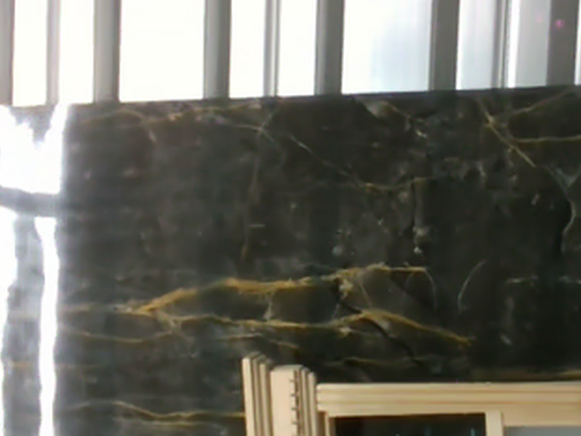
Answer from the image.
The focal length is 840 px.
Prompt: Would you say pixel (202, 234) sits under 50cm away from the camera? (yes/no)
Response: Yes

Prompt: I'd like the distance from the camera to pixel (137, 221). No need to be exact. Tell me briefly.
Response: 31cm.

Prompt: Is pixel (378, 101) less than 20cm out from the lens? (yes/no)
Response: No

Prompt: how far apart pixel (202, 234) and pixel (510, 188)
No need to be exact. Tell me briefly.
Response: approx 11cm

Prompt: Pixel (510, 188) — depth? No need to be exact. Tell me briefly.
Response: I'd estimate 28cm.

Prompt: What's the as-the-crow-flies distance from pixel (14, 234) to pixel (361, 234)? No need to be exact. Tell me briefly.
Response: 13cm

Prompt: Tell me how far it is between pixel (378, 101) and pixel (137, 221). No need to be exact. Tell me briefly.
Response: approx 10cm

